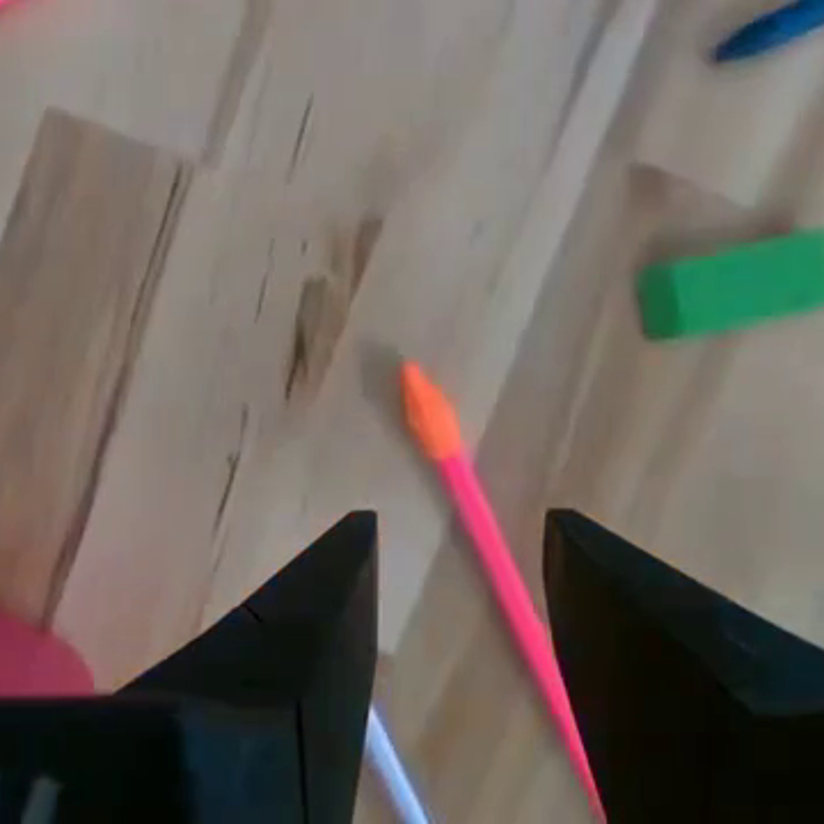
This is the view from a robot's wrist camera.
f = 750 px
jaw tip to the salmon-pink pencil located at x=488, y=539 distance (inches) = 3.5
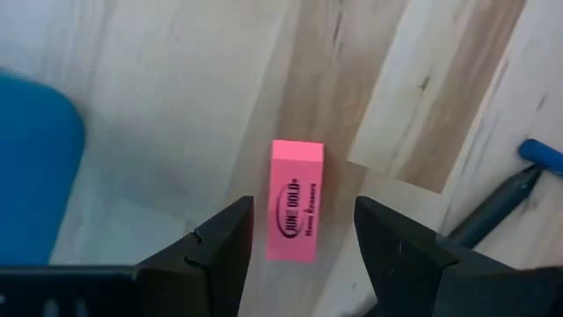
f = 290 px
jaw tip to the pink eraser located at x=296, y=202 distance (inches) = 0.3
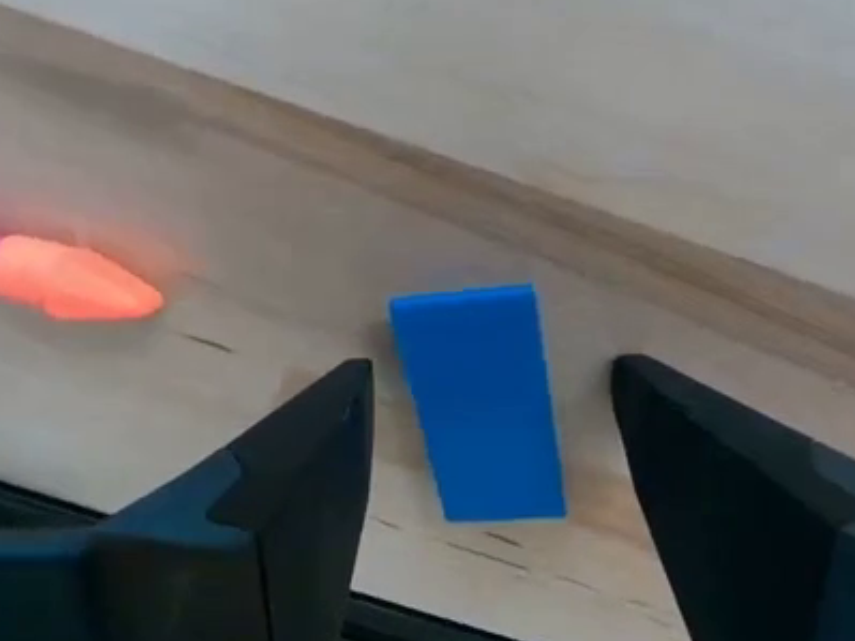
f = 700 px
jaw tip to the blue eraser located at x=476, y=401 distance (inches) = 0.5
